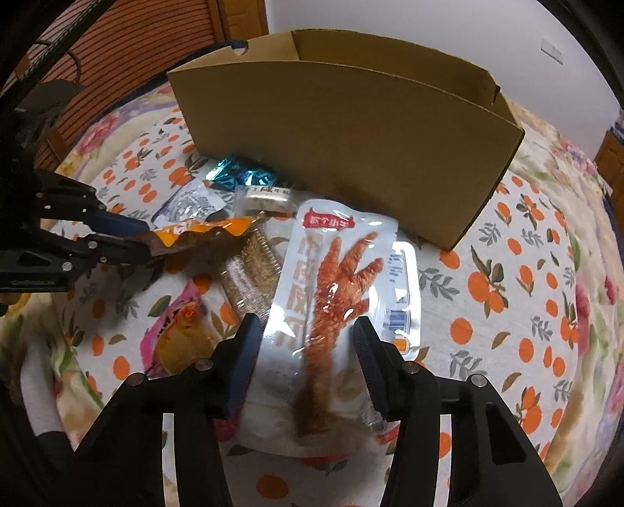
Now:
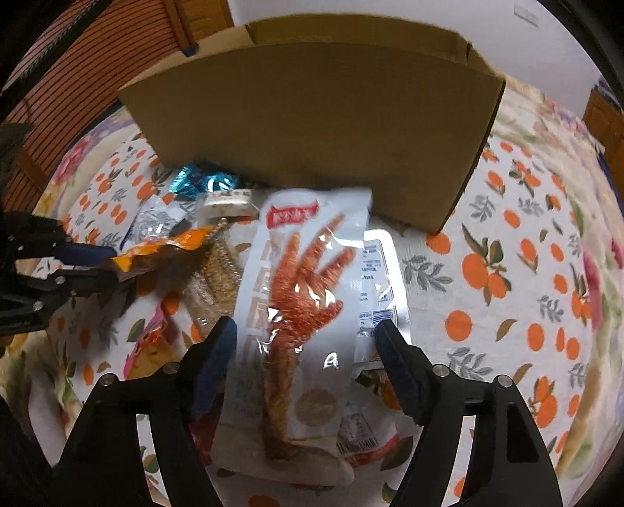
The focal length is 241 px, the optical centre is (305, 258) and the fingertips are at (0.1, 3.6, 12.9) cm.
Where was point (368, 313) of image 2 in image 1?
[387, 311]
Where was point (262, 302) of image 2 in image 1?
[299, 289]
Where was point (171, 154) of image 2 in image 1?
[209, 143]
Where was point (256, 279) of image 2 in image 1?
[294, 269]
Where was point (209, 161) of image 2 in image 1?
[249, 156]
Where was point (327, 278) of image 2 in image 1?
[363, 278]
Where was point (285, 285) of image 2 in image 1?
[331, 277]
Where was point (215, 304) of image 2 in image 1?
[253, 287]
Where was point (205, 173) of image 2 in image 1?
[245, 167]
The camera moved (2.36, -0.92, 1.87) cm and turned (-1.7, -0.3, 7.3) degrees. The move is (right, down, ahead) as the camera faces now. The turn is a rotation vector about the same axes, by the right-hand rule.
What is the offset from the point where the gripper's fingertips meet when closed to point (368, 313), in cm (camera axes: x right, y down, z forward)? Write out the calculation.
Same point in image 1: (387, 311)
Lens distortion: too large to triangulate
Depth ~ 12.9 cm
Right of the camera ~ 3.5 cm
Down from the camera ~ 3.1 cm
Offset = (right, down, depth) - fingertips = (3.5, 3.1, 12.9) - (0.1, 3.6, 12.9) = (3.4, -0.5, 0.0) cm
Between the fingers? maybe
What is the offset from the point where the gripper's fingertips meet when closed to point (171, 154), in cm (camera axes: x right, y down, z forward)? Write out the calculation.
Same point in image 1: (209, 143)
Lens distortion: too large to triangulate
Depth ~ 21.4 cm
Right of the camera ~ -14.7 cm
Down from the camera ~ -11.4 cm
Offset = (right, down, depth) - fingertips = (-14.7, -11.4, 21.4) - (0.1, 3.6, 12.9) = (-14.8, -15.0, 8.5) cm
Between the fingers? no
